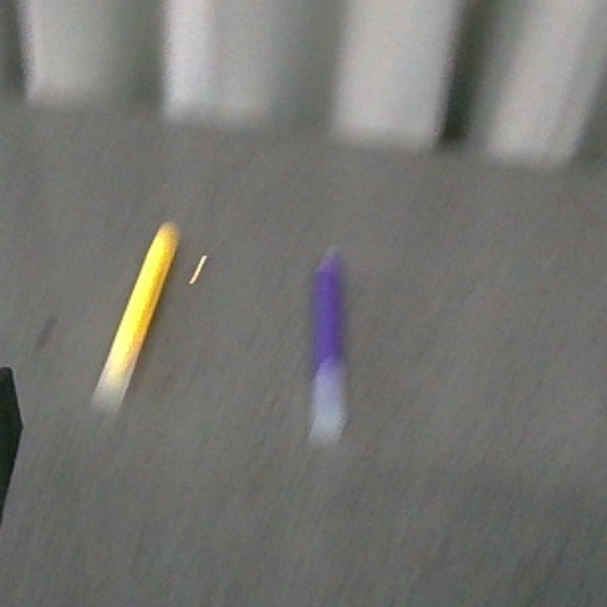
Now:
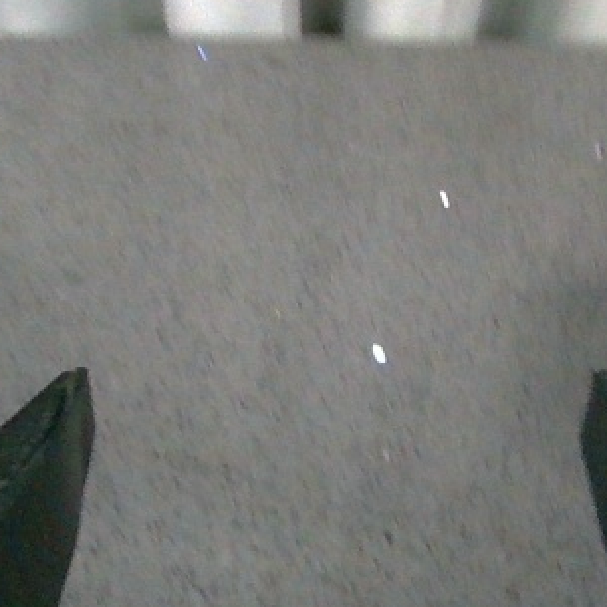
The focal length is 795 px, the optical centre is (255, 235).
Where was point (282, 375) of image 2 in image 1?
[437, 345]
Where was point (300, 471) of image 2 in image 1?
[454, 401]
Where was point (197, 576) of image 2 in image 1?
[384, 449]
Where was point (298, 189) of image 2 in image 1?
[442, 237]
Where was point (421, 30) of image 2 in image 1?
[530, 151]
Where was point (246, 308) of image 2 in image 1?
[409, 302]
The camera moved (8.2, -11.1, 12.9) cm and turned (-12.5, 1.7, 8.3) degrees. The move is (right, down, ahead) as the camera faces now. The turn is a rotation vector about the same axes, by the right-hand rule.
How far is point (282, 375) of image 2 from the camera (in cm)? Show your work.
In image 1: (437, 345)
Lens distortion: small
Without the rotation = (437, 345) rotated by (12.5, -1.7, -8.3) degrees = (413, 146)
Disparity in y = 146 - 375 = -229 px
Pixels from centre = 146 - 235 = -89 px
Depth = (focal length · move down - pixels from centre · move ahead) / disparity = (795 · (-11.1) - (-89) · 12.9) / (-229) = (-8824.5 - (-1148.1)) / (-229) = -7676.4 / (-229) = 33.5 cm
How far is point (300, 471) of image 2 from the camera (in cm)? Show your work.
In image 1: (454, 401)
Lens distortion: small
Without the rotation = (454, 401) rotated by (12.5, -1.7, -8.3) degrees = (435, 197)
Disparity in y = 197 - 471 = -274 px
Pixels from centre = 197 - 235 = -38 px
Depth = (focal length · move down - pixels from centre · move ahead) / disparity = (795 · (-11.1) - (-38) · 12.9) / (-274) = (-8824.5 - (-490.2)) / (-274) = -8334.3 / (-274) = 30.4 cm
